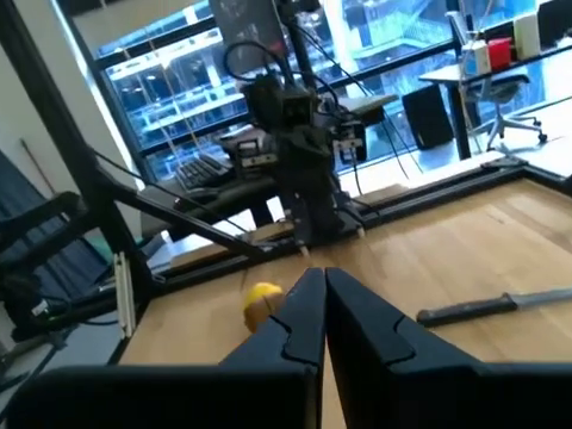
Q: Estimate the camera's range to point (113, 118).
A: Depth: 3.538 m.
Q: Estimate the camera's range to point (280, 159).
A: Depth: 0.520 m.
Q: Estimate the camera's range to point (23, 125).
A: Depth: 3.299 m.
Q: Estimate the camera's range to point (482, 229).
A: Depth: 0.578 m.
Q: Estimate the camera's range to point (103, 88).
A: Depth: 3.469 m.
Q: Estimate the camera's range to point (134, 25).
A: Depth: 3.321 m.
